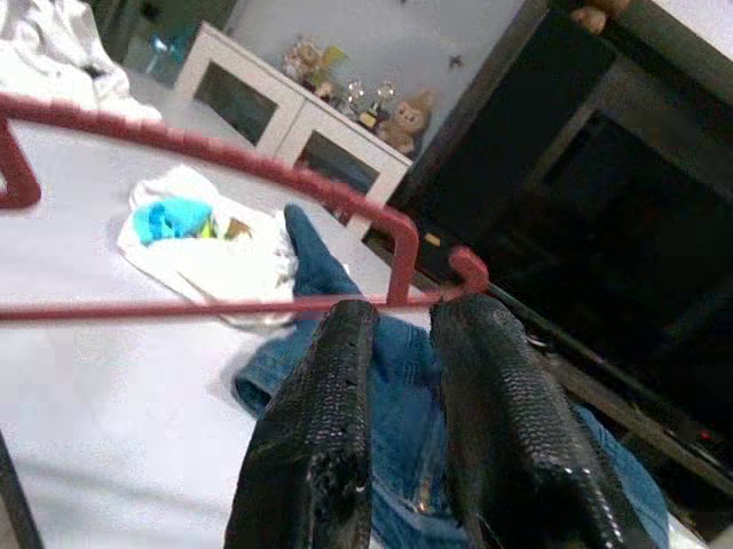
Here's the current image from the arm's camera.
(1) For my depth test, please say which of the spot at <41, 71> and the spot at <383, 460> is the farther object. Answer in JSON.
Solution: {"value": "spot at <41, 71>"}
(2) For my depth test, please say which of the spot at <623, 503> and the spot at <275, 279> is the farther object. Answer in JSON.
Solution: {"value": "spot at <275, 279>"}
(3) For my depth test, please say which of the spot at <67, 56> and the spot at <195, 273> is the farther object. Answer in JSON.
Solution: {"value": "spot at <67, 56>"}
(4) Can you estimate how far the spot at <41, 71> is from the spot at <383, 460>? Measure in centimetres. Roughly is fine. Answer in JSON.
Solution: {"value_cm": 66}
